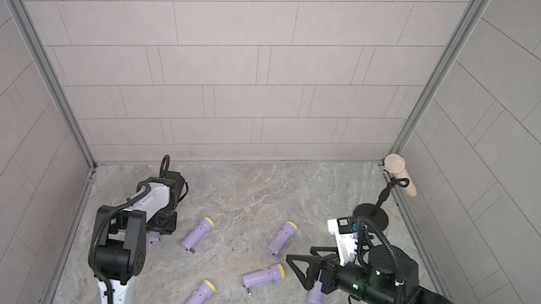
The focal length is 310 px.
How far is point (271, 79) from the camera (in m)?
0.988
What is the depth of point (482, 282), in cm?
81.9
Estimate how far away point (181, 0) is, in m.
0.820
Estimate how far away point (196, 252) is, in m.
0.968
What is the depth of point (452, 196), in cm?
91.2
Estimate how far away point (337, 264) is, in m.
0.581
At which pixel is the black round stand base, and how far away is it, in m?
(372, 211), 1.025 m
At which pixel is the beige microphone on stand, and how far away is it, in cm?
(395, 163), 82.3 cm
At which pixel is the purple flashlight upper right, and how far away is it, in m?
(290, 229), 0.984 m
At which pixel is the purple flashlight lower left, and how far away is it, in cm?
(206, 289), 85.6 cm
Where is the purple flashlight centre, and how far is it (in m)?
(250, 279), 0.878 m
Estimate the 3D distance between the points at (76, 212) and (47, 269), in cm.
21.7
